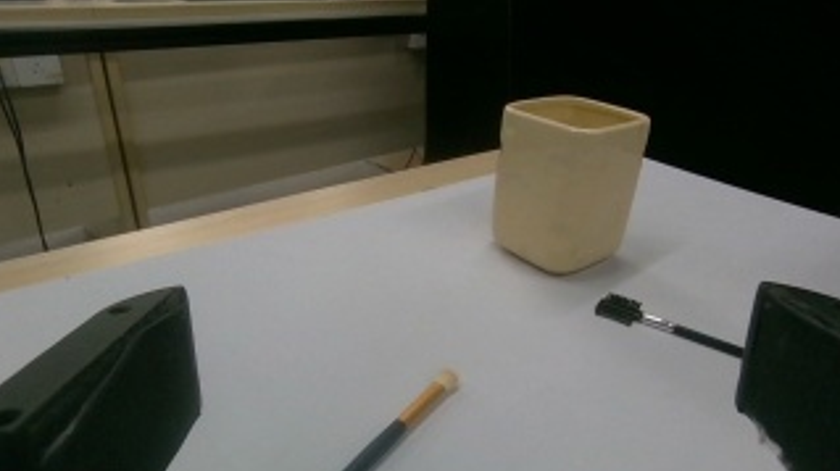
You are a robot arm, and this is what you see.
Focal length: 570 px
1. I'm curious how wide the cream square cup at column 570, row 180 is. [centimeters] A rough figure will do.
10 centimeters
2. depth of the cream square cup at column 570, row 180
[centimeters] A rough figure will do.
38 centimeters
